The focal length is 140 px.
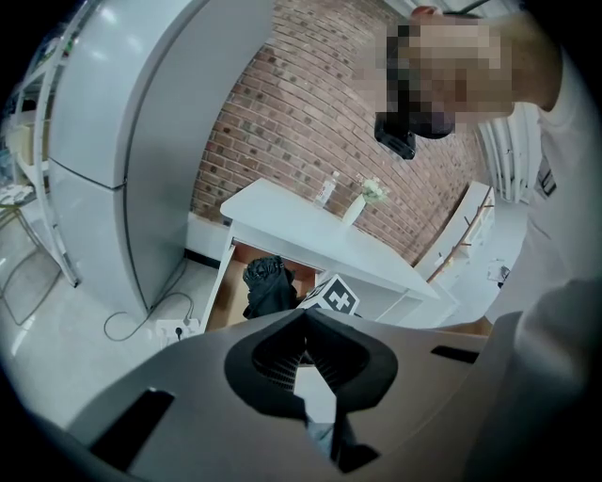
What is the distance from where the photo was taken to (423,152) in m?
0.780

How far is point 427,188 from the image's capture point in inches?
36.94

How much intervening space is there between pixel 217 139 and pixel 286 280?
827mm

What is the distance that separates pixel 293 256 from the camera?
15.79 inches

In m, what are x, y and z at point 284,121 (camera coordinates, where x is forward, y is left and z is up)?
(0.627, 0.091, 0.629)

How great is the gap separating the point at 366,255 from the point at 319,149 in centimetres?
62.9

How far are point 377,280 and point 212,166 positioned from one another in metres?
1.002

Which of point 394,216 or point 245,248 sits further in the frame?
point 394,216

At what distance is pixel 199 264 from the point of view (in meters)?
0.904

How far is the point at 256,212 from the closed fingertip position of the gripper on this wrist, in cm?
28.0

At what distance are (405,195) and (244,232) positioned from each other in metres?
1.185

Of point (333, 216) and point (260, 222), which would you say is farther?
point (333, 216)

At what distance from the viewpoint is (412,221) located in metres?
1.088

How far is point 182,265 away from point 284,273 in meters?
0.958

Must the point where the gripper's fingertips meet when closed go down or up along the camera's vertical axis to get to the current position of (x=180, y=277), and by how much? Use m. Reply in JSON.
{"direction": "down", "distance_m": 0.188}

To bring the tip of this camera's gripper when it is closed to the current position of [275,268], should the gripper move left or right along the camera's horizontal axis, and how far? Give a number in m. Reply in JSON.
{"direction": "left", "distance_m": 0.060}

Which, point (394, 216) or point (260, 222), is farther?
point (394, 216)

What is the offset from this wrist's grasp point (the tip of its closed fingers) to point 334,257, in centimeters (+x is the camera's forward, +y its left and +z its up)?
(24.8, -7.6, 0.8)

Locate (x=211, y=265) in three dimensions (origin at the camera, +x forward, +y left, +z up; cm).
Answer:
(94.3, 67.0, -18.7)

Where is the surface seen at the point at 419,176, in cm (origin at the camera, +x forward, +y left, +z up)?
(87.6, -93.5, 50.1)

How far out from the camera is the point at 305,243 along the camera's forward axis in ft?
1.094

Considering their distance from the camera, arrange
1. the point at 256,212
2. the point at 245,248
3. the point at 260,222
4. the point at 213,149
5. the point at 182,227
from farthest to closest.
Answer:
the point at 182,227 → the point at 213,149 → the point at 245,248 → the point at 256,212 → the point at 260,222

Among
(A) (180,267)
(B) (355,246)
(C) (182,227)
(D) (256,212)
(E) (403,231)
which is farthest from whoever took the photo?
(E) (403,231)

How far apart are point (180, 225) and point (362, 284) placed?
98.4 centimetres

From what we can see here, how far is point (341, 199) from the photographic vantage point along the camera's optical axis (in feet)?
2.958

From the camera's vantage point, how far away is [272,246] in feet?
1.229

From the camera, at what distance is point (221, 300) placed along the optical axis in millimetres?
355
